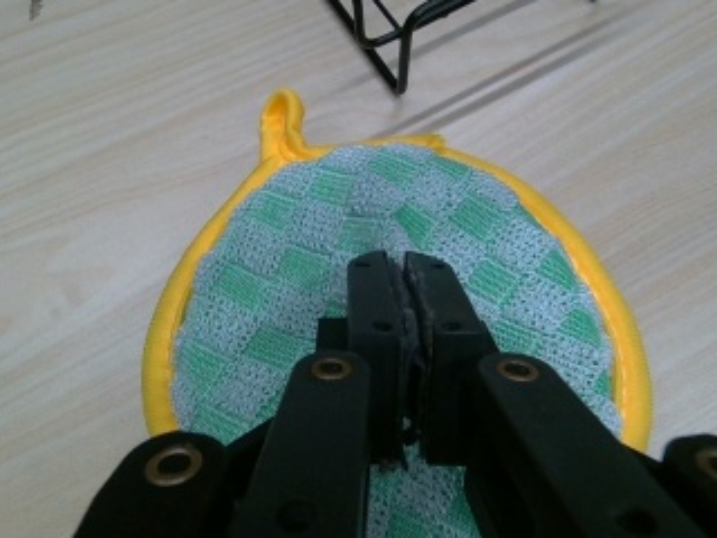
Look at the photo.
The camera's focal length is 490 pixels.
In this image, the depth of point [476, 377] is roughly 7.5 cm.
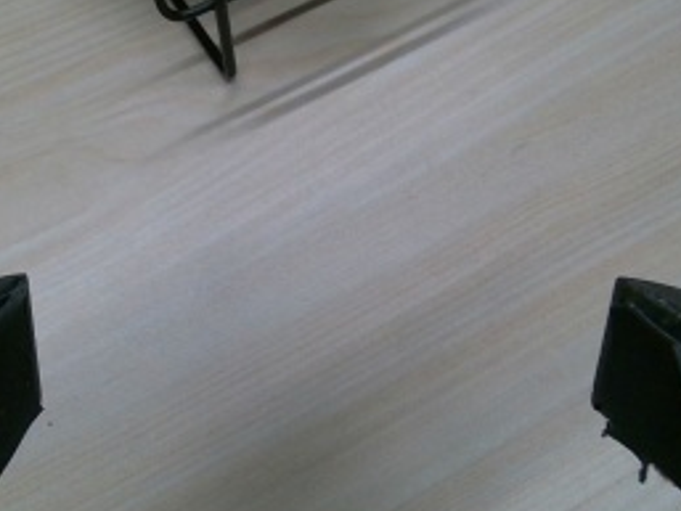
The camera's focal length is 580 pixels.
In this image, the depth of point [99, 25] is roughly 21.1 cm.
